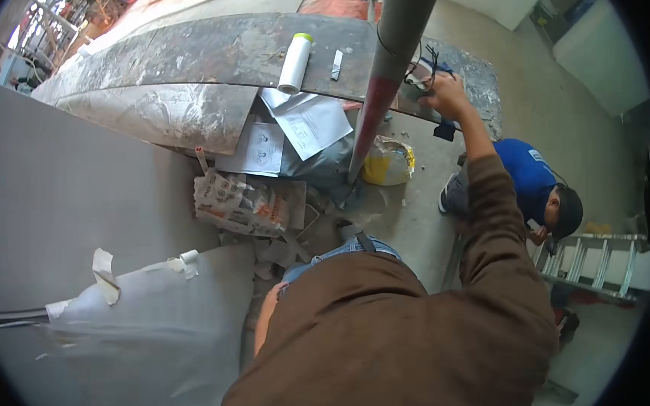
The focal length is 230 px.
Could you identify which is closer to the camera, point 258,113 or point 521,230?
point 521,230

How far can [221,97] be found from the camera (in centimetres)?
81.5

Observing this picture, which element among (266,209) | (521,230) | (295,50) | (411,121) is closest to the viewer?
(521,230)

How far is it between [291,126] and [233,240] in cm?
95.1

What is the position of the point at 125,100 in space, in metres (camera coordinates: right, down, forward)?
(-1.076, -0.547, 0.806)

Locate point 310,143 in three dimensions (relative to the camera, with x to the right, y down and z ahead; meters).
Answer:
(-0.056, -0.235, 0.904)

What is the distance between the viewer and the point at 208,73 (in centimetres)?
54.4

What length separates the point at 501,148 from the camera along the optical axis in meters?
0.734

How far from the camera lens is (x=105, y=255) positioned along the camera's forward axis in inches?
17.62

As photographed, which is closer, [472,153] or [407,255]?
[472,153]

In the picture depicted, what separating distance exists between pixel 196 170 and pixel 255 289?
2.577 ft

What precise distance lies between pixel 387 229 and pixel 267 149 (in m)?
0.853

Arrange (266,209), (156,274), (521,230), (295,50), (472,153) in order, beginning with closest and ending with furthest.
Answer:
1. (521,230)
2. (472,153)
3. (295,50)
4. (156,274)
5. (266,209)

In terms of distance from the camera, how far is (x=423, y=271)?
133.3 centimetres

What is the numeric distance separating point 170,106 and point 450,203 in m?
1.390

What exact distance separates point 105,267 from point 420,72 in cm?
100.6

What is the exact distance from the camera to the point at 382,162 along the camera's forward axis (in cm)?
111.1

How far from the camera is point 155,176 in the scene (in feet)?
2.370

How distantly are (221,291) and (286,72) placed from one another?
0.992 metres

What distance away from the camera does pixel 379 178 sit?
119.9cm

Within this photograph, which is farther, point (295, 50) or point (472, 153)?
point (295, 50)

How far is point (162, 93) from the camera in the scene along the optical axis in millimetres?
831

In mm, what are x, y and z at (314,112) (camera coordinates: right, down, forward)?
(-40, -385, 929)
